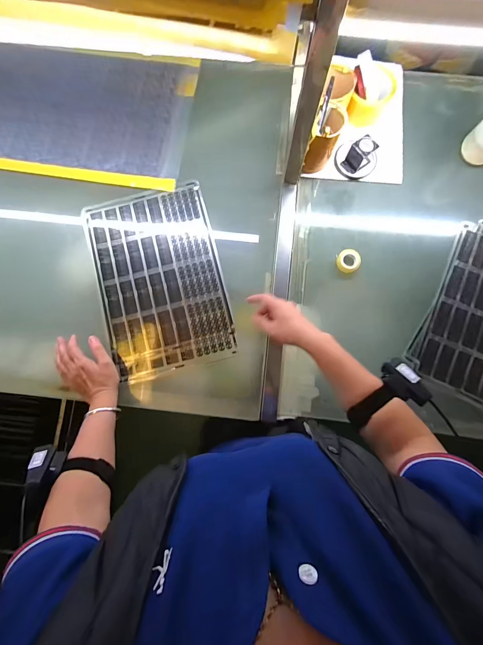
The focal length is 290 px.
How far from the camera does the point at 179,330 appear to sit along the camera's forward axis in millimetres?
570

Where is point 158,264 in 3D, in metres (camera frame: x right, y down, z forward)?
(-0.168, -0.118, 0.591)

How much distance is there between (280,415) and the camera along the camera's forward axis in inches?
21.51

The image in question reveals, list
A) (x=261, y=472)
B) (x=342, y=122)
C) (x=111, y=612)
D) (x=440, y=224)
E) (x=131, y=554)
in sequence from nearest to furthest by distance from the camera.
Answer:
(x=111, y=612), (x=131, y=554), (x=261, y=472), (x=342, y=122), (x=440, y=224)

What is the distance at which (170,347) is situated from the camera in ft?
1.865

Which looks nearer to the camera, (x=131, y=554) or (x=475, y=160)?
(x=131, y=554)

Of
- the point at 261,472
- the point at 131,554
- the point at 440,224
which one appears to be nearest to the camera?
the point at 131,554

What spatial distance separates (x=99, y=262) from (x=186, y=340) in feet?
0.790

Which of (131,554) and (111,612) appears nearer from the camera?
(111,612)

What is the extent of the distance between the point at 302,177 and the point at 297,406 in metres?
0.470

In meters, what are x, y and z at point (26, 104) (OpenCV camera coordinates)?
(-0.476, -0.484, 0.648)

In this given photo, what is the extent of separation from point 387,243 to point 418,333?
18.9cm

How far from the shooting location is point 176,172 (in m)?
0.620

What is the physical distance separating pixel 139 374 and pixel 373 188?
61.2 centimetres

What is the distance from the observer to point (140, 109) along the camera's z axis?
2.110ft

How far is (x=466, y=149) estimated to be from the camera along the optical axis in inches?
24.07

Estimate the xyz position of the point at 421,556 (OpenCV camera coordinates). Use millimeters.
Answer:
(115, 149, 186)

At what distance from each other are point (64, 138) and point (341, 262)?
64.9cm

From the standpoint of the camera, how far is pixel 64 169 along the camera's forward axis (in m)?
0.606

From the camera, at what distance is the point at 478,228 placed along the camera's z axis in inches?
23.44

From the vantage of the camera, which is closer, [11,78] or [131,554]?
[131,554]

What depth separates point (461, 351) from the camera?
55.7 centimetres

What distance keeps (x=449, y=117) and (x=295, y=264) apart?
1.514ft
